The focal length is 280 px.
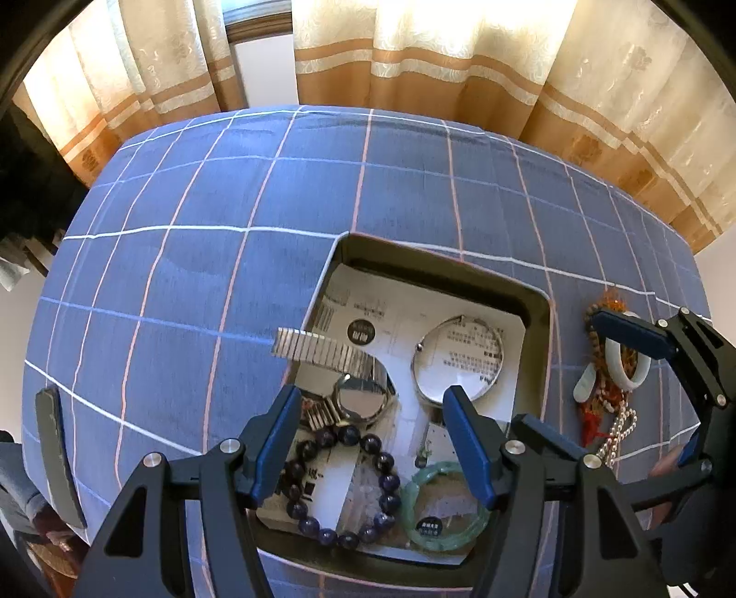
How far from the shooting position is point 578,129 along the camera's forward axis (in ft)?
1.481

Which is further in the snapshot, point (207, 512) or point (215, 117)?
point (215, 117)

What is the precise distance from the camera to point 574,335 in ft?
0.678

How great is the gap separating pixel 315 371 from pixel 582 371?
22.4 cm

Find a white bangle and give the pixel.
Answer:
[628,368]

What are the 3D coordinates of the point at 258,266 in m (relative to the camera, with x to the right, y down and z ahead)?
(-0.088, -0.040, 0.208)

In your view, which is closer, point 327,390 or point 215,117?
point 327,390

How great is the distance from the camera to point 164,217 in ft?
0.719

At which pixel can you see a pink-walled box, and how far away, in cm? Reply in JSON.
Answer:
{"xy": [534, 298], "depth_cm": 17.2}

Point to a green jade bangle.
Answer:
[441,510]

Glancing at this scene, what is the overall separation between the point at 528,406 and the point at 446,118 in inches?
26.05

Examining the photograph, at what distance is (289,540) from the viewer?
5.30 inches

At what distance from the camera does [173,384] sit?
0.565 feet

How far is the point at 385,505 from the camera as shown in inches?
5.89

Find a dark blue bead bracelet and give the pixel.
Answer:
(348, 487)

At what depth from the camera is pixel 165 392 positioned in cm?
16.9

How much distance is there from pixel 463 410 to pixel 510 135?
74.4cm

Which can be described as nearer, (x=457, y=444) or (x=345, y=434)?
(x=457, y=444)

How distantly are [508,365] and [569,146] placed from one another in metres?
0.727

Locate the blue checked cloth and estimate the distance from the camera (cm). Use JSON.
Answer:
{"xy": [229, 206], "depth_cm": 22.5}

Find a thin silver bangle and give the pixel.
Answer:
[460,364]

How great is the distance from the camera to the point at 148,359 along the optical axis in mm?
176

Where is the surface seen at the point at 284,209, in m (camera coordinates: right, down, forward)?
(-0.076, -0.094, 0.227)
